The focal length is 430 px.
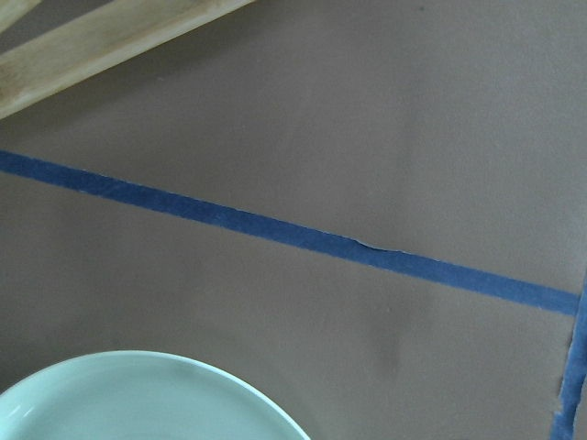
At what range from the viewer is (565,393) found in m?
0.188

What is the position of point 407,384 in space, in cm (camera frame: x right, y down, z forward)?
(5.1, 7.2, 19.1)

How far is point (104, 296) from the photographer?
7.86 inches

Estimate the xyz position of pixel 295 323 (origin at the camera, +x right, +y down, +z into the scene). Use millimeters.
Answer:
(1, 46, 194)

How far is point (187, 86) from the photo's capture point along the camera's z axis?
0.201 m

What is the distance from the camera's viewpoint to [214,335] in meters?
0.196

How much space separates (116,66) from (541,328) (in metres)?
0.230

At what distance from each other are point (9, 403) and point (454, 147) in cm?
22.3

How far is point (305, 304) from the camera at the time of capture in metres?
0.194

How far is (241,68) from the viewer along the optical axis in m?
0.200

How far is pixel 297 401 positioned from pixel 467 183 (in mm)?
125

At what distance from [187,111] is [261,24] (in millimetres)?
54

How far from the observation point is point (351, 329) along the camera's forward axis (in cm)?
19.3

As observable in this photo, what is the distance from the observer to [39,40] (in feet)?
0.629

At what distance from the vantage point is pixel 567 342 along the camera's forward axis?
18.8 centimetres

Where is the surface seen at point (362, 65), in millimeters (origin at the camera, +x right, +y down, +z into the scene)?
(32, -73, 197)

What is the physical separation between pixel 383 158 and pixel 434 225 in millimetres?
38

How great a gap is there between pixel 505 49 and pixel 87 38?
18.9 centimetres
